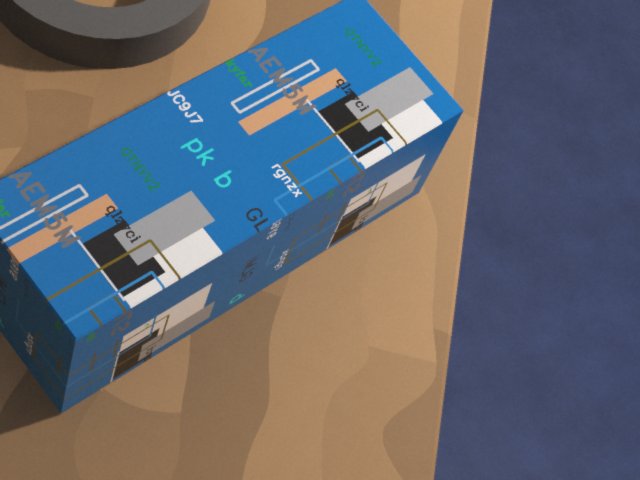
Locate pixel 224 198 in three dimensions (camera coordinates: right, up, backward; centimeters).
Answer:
(-3.8, 1.7, -61.3)

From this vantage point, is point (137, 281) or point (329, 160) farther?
point (329, 160)

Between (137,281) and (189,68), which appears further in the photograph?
(189,68)

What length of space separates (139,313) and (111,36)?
162mm

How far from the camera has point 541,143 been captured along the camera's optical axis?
76.40 inches

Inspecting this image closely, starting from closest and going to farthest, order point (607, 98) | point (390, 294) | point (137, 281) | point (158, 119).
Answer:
point (137, 281) < point (158, 119) < point (390, 294) < point (607, 98)

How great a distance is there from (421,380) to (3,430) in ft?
0.60

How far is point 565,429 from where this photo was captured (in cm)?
175.1

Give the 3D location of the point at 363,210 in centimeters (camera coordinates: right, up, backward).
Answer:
(1.9, 1.3, -68.3)

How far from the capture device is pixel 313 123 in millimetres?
640

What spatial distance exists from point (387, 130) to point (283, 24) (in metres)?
0.13

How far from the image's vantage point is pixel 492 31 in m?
2.01

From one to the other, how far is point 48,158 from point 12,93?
0.352 ft

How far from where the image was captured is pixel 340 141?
0.64 meters

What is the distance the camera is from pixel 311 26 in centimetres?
66.4

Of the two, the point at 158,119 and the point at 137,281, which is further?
the point at 158,119

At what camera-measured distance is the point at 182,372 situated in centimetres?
65.1

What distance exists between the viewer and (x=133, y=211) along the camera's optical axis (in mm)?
601

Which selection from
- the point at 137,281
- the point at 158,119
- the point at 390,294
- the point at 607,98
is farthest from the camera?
the point at 607,98

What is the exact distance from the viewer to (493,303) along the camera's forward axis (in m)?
1.81

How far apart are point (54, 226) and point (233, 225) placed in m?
0.07

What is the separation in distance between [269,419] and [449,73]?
0.21 metres

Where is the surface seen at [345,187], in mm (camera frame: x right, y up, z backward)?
(11, 22, -638)
